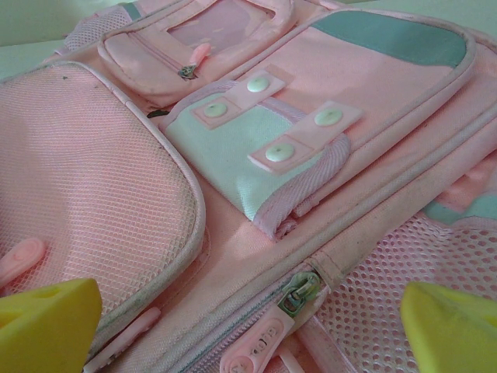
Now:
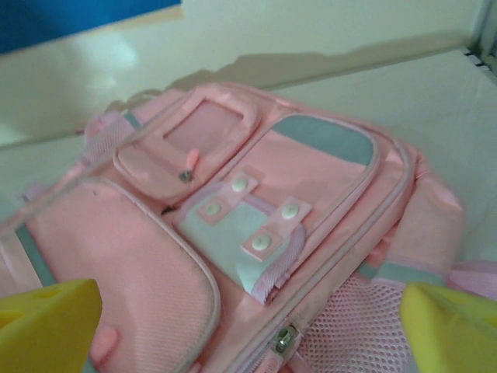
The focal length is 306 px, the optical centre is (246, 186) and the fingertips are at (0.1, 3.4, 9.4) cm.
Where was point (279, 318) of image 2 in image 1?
[294, 258]
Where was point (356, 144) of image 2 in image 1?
[439, 43]
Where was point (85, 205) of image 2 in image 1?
[49, 90]
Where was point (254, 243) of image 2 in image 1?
[268, 153]
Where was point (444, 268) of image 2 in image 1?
out of view
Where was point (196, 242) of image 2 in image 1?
[185, 146]
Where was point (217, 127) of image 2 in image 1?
[239, 25]
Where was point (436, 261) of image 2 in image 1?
out of view
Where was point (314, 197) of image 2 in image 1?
[367, 105]
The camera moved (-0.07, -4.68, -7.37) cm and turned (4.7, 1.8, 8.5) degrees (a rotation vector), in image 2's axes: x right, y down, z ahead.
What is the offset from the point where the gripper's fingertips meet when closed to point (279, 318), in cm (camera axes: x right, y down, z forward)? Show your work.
Same point in image 1: (294, 258)
Lens distortion: small
With the camera's turn undone = (294, 258) rotated by (-4.7, -1.8, -8.5) degrees = (297, 277)
Shift in y = 277 - 318 = -41 px
Pixels from centre = 277 - 186 = 91 px
Depth = (focal length × move down - pixels from centre × move ahead) / shift = (306 × (-4.68) - 91 × (-7.37)) / (-41) = (-1432.08 - (-670.67)) / (-41) = -761.41 / (-41) = 18.6 cm
Right of the camera = (x - centre x) × depth / focal length = (279 - 246) × 18.6 / 306 = 2.0 cm
Down from the camera = (y - centre y) × depth / focal length = (318 - 186) × 18.6 / 306 = 8.0 cm
From the fingertips = (right, down, depth) - fingertips = (2.0, 8.0, 18.6) - (0.1, 3.4, 9.4) = (1.9, 4.6, 9.2) cm
Between the fingers? no
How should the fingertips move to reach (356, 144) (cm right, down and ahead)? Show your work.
Same point in image 1: (439, 43)
Lens distortion: small
With the camera's turn undone = (439, 43) rotated by (-4.7, -1.8, -8.5) degrees = (399, 50)
Shift in y = 50 - 144 = -94 px
Pixels from centre = 50 - 186 = -136 px
Depth = (focal length × move down - pixels from centre × move ahead) / shift = (306 × (-4.68) - (-136) × (-7.37)) / (-94) = (-1432.08 - 1002.32) / (-94) = -2434.4 / (-94) = 25.9 cm
Right of the camera = (x - centre x) × depth / focal length = (356 - 246) × 25.9 / 306 = 9.3 cm
Down from the camera = (y - centre y) × depth / focal length = (144 - 186) × 25.9 / 306 = -3.6 cm
From the fingertips = (right, down, depth) - fingertips = (9.3, -3.6, 25.9) - (0.1, 3.4, 9.4) = (9.2, -7.0, 16.5) cm
Between the fingers? no
